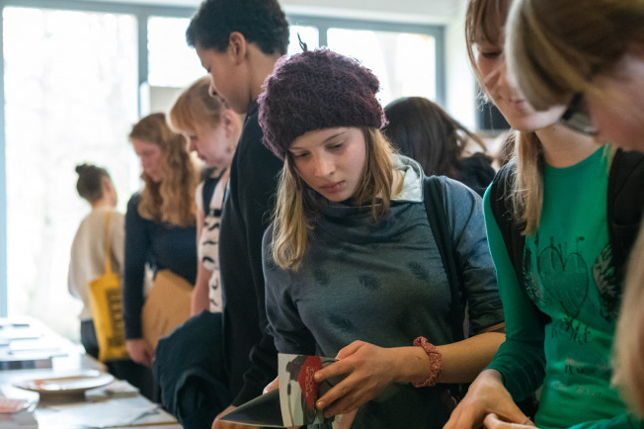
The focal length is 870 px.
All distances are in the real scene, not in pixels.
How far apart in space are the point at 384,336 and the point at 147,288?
243 centimetres

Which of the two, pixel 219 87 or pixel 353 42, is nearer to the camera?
pixel 219 87

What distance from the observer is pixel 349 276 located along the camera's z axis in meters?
1.55

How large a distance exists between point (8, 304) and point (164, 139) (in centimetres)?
310

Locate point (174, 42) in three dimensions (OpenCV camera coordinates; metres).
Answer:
(-1.11, -1.29, 6.62)

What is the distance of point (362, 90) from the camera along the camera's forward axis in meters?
1.62

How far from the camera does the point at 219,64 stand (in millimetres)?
2188

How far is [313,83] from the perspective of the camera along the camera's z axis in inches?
62.0

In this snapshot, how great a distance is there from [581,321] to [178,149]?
9.29 feet

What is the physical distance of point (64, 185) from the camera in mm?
6336

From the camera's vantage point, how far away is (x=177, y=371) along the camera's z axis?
211 cm

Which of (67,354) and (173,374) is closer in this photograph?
(173,374)

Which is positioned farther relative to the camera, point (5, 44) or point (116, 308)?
point (5, 44)

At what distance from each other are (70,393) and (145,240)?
115 cm

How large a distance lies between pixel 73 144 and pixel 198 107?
3.68 meters

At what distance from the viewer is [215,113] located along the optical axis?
293 centimetres

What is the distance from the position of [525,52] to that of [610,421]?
429 mm

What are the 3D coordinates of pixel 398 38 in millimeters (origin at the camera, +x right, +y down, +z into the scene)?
(634, -1458, 7326)

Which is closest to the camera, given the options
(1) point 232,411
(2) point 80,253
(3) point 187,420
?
(1) point 232,411

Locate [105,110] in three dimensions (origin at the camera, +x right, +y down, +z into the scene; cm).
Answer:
(-159, -76, 642)

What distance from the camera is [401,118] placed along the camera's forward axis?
90.6 inches

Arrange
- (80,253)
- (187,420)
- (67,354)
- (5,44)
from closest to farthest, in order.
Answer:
(187,420) → (67,354) → (80,253) → (5,44)

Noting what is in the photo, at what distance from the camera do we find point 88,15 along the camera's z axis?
6.42 m
